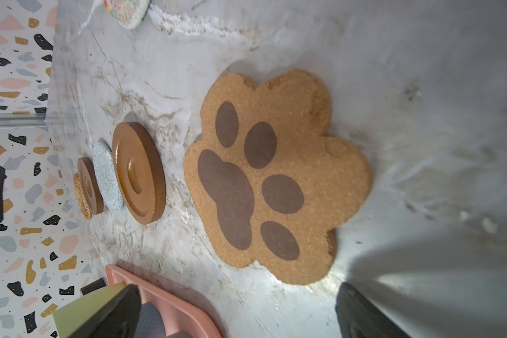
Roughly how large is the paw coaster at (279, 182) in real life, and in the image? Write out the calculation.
Physical span ~ 11.1 cm
Opposite edges: (247, 265), (310, 74)
Span in the image = sqrt((310 - 247)**2 + (265 - 74)**2) = 201 px
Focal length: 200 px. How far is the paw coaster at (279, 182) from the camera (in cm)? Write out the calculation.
Depth = focal length * physical span / span in the image = 200 * 11.1 / 201 = 11.0 cm
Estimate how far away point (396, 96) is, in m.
0.071
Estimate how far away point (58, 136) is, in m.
0.566
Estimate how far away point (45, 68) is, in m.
0.502
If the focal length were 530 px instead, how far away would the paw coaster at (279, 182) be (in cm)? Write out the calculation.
Depth = focal length * physical span / span in the image = 530 * 11.1 / 201 = 29.3 cm
